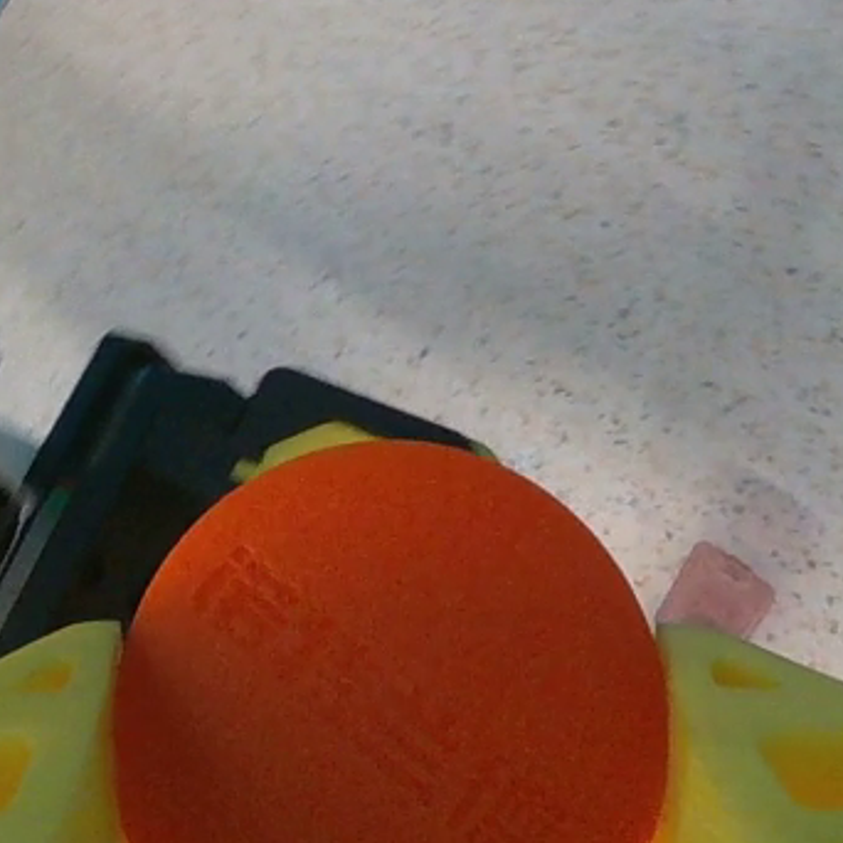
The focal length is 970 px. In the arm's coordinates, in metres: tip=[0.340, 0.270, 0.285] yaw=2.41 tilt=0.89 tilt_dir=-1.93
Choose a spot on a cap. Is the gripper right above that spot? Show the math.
Cap: pixel (390, 701)
Where the gripper would land: (395, 686)
Gap right in the image: about 0.007 m
Gap up in the image: about 0.000 m
Image right, in the arm's axes = (cos(yaw), sin(yaw)) = (cos(2.41), sin(2.41)) = (-0.744, 0.668)
Image up, in the arm's axes = (-sin(yaw), cos(yaw)) = (-0.668, -0.744)
Move = gap right * image right + gap up * image up = 0.007 * (-0.744, 0.668) + 0.000 * (-0.668, -0.744) = (-0.005, 0.005) m
Goal = tip + move = (0.340, 0.270) + (-0.005, 0.005) = (0.335, 0.275) m
Length of the move = sqrt((-0.005)^2 + 0.005^2) = 0.007 m
Lined up (within 0.02 m)? 0.007 < 0.02, so yes
